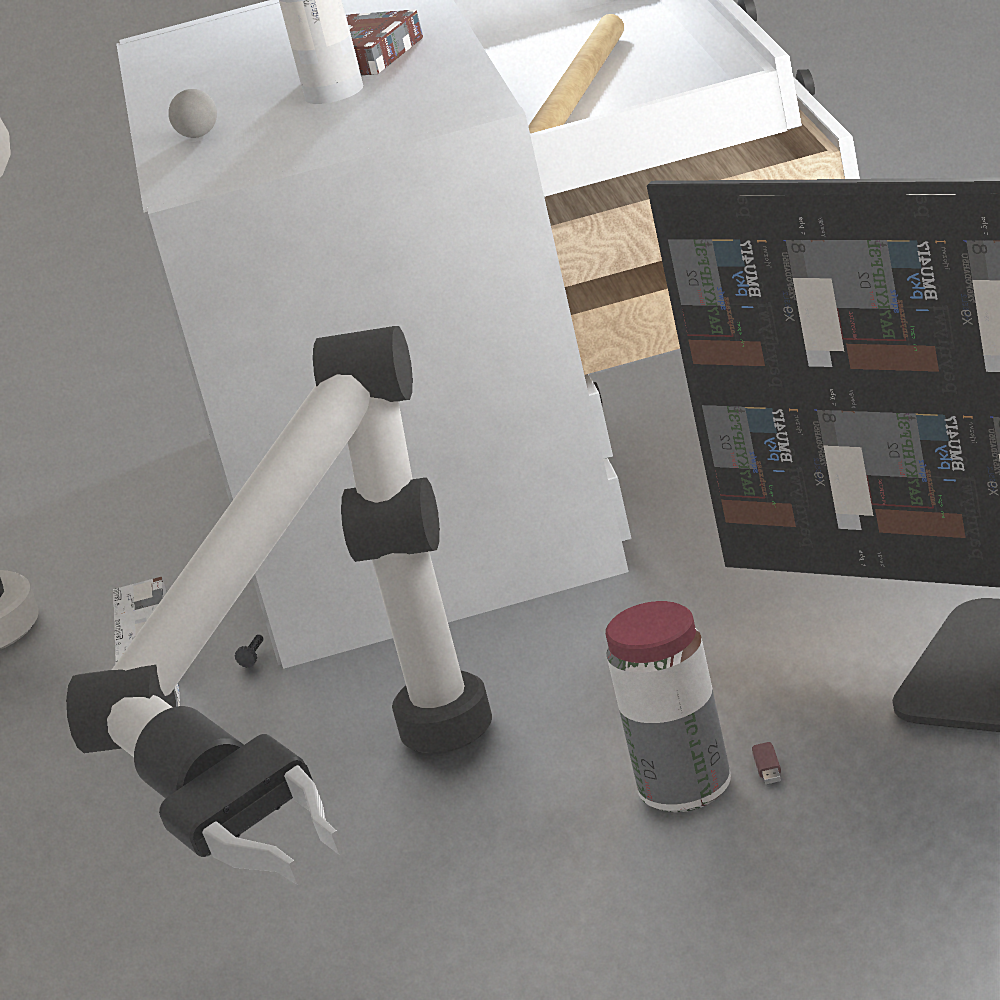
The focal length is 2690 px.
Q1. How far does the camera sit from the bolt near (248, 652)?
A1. 7.6 ft.

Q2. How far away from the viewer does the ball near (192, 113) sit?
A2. 7.3 ft.

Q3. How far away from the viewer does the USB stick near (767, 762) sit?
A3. 6.5 ft.

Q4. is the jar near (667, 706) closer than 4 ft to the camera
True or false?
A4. False.

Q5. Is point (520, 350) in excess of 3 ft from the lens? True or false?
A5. True.

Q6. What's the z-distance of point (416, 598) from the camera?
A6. 6.8 ft.

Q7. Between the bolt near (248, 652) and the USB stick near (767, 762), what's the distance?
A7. 1.7 ft.

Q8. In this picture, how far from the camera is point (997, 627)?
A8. 6.9 ft.

